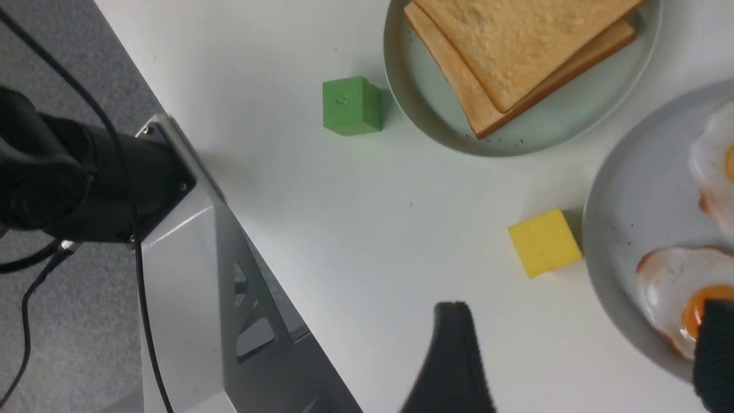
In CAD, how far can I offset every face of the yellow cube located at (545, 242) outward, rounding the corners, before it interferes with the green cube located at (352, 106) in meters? 0.130
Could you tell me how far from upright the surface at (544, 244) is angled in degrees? 89
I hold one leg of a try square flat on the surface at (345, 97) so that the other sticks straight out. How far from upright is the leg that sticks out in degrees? 2
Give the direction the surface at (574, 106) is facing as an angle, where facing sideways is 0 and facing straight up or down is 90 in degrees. 83
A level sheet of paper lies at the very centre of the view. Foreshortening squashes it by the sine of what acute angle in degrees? 65
